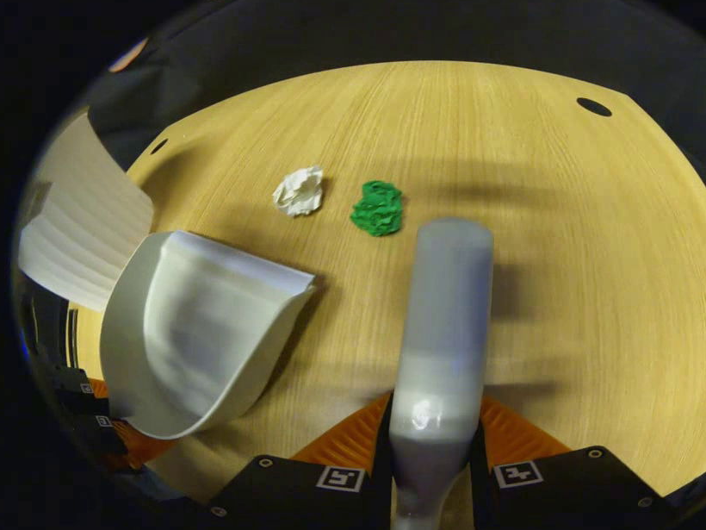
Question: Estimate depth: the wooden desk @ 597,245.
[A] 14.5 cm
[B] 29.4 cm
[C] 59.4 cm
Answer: [A]

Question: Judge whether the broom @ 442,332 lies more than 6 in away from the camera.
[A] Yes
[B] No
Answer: [B]

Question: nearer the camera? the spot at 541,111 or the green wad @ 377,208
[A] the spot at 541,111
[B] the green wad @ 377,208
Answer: [B]

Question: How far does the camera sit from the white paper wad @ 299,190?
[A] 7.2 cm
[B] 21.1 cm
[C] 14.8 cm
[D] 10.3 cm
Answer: [B]

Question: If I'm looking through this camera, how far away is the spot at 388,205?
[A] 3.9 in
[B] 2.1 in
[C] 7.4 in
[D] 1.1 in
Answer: [C]

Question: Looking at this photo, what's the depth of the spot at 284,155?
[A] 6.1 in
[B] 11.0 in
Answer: [B]

